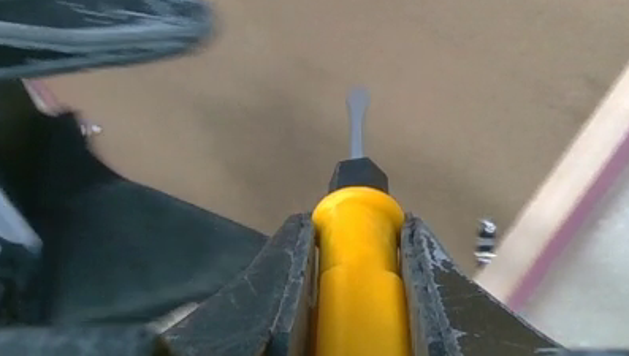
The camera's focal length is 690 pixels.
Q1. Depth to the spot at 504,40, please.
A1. Close to 30.2 centimeters.

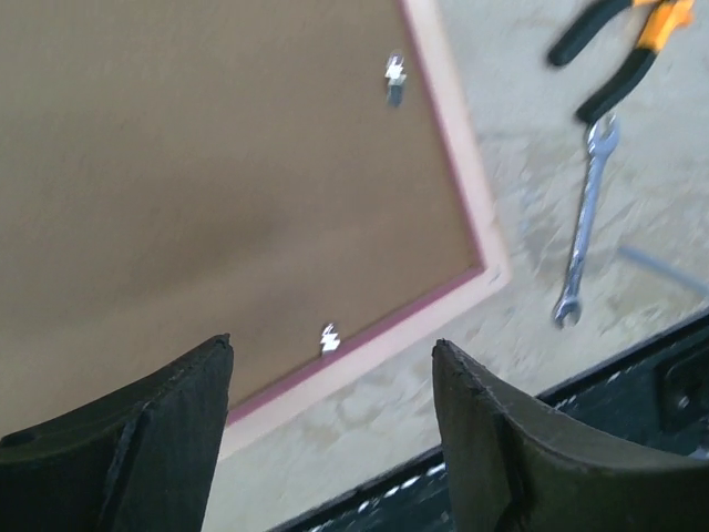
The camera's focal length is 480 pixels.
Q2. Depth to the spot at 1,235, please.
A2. Close to 17.8 centimeters.

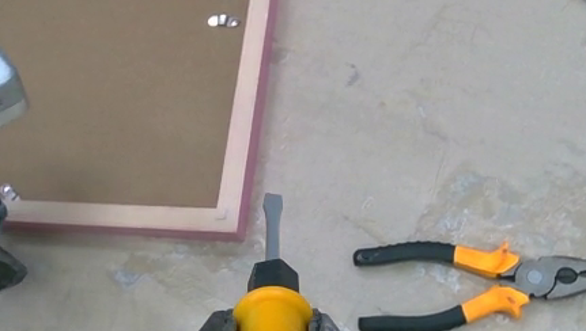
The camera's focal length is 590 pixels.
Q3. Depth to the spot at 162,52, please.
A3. Close to 44.8 centimeters.

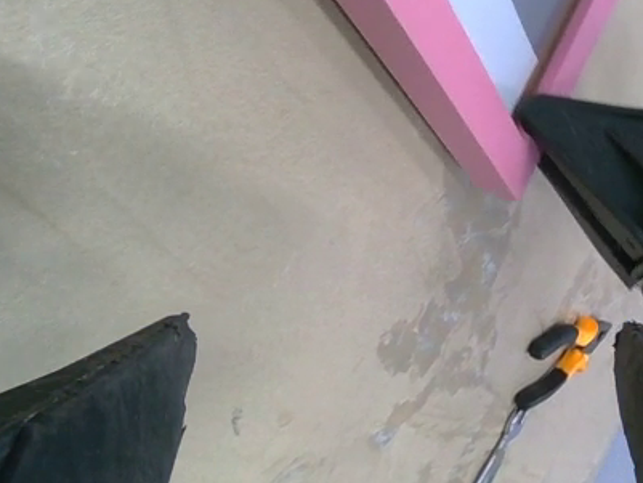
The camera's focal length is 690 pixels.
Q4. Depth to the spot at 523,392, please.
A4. Close to 46.6 centimeters.

